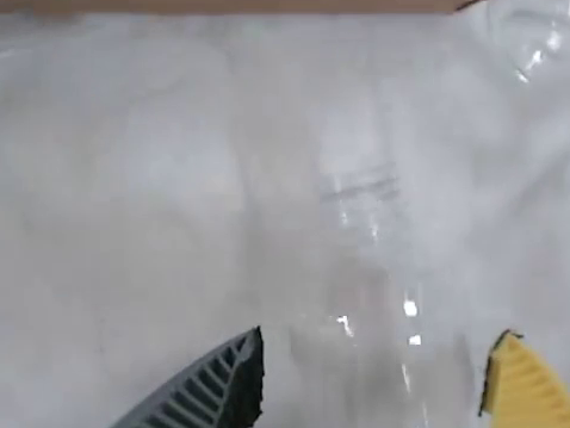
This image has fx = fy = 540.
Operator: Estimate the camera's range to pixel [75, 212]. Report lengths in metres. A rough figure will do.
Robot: ~0.15 metres
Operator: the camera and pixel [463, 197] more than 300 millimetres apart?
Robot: nope
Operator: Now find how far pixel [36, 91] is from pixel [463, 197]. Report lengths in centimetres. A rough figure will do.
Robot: ~13 centimetres
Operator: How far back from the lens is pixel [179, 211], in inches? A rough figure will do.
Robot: ~6 inches
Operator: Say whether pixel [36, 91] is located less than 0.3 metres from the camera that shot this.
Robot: yep
